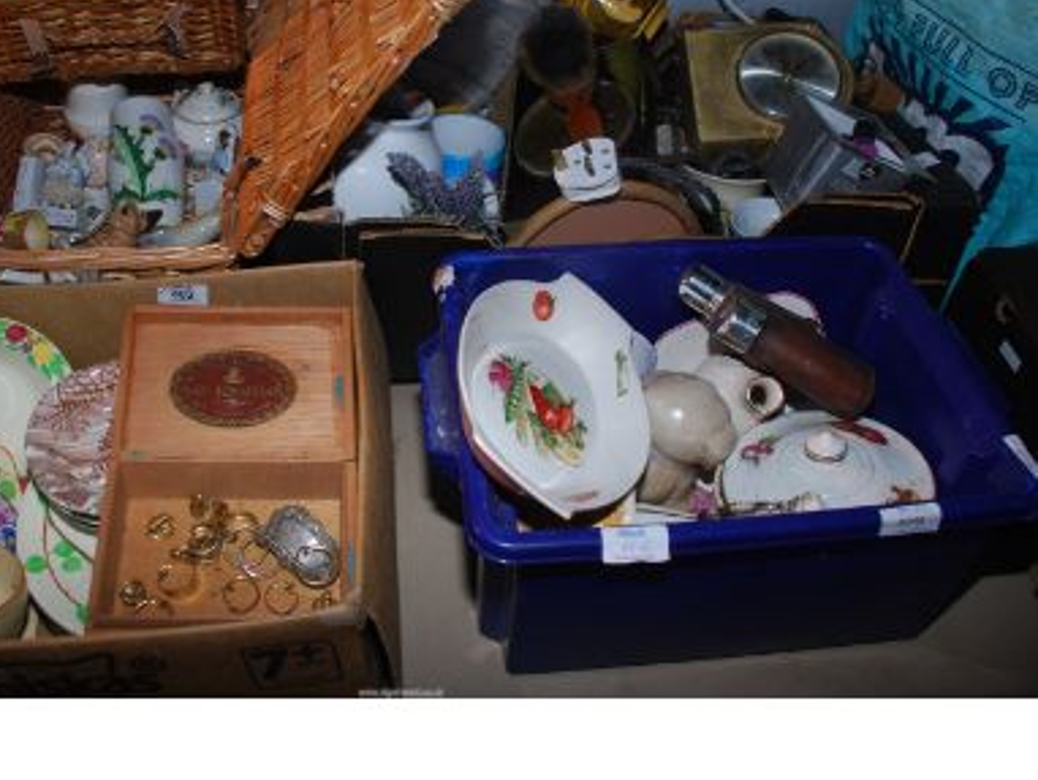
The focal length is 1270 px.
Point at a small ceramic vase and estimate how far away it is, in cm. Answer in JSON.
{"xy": [148, 158], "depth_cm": 134.1}
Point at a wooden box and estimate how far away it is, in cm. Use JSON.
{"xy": [226, 452], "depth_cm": 109.8}
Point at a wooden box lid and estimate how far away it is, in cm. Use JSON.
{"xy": [237, 384], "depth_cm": 112.3}
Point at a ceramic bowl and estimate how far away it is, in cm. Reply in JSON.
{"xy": [552, 392], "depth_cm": 114.3}
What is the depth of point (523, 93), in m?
1.435
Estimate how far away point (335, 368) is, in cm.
115.3
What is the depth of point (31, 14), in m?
1.307
